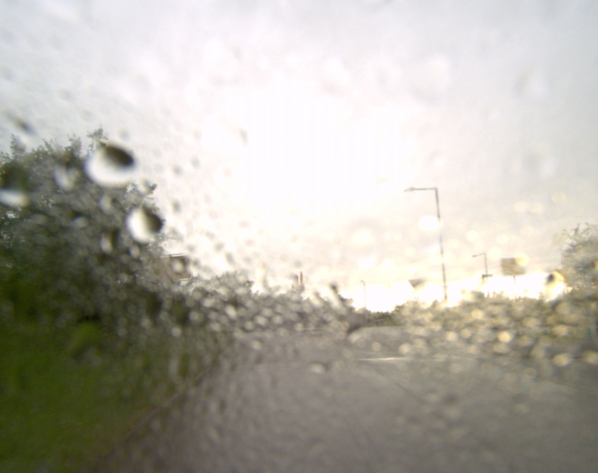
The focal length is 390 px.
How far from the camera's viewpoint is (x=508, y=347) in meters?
11.7

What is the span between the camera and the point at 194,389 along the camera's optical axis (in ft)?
22.6

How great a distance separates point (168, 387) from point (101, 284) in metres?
5.08

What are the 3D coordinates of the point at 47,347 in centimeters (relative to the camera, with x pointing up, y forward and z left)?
(-318, 1061, 729)

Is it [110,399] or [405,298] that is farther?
[405,298]

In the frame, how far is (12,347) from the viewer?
553 cm

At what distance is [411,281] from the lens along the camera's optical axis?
89.8 feet

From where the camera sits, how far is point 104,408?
521cm

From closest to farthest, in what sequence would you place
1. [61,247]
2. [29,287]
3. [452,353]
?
[29,287] → [61,247] → [452,353]

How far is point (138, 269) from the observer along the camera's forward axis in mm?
11347

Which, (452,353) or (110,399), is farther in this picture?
(452,353)

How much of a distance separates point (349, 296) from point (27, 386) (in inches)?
2763

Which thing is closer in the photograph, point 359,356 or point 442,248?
point 359,356

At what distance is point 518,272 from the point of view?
48.4 ft

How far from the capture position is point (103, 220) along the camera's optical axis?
457 inches

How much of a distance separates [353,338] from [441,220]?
9482mm

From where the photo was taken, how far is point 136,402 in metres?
5.32

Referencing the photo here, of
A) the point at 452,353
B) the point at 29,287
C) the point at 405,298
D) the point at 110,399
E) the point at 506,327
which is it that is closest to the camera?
the point at 110,399

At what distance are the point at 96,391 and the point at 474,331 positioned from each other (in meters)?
18.5

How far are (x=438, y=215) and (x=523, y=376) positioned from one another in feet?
53.5

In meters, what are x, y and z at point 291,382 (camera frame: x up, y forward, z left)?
(-3.27, 8.32, 0.16)

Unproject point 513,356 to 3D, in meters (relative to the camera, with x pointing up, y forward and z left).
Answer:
(-3.22, 10.21, -5.77)

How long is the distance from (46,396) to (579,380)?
9456 mm
